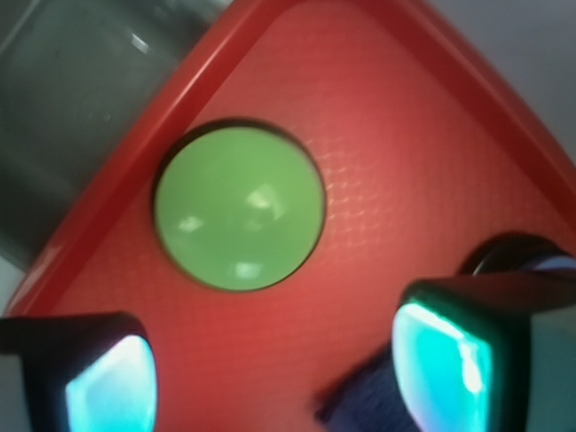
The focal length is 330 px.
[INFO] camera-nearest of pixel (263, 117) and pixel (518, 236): Pixel (263, 117)
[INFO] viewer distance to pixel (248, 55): 160mm
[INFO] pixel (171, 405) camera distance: 175mm
